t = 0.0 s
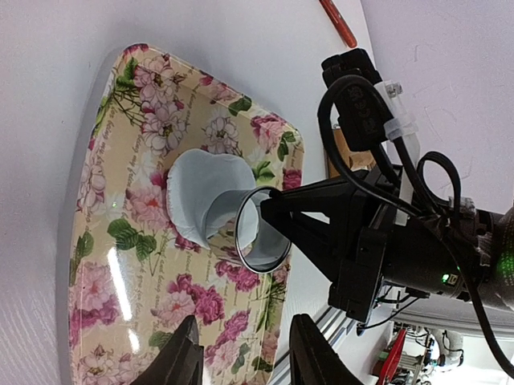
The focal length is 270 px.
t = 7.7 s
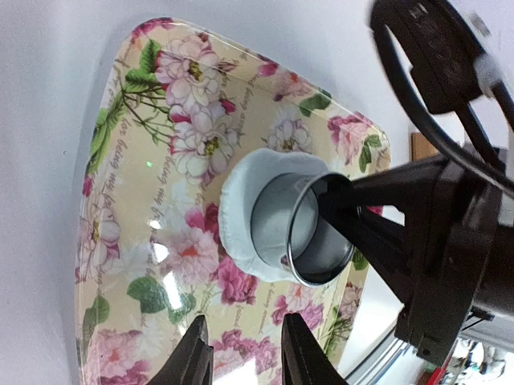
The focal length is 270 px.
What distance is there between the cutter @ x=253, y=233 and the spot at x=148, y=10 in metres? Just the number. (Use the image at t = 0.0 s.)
0.191
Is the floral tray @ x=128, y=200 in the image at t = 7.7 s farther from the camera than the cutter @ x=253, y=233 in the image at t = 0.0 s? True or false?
false
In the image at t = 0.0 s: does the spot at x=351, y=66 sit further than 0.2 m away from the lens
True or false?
false
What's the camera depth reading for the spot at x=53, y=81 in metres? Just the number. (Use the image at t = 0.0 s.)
0.127
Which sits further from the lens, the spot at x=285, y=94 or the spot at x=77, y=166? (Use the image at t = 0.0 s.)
spot at x=285, y=94
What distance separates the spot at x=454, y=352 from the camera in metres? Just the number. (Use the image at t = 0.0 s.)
1.303
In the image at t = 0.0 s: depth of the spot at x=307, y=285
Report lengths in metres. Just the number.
0.341
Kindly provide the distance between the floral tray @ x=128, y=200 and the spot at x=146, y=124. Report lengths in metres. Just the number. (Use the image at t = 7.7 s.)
0.034
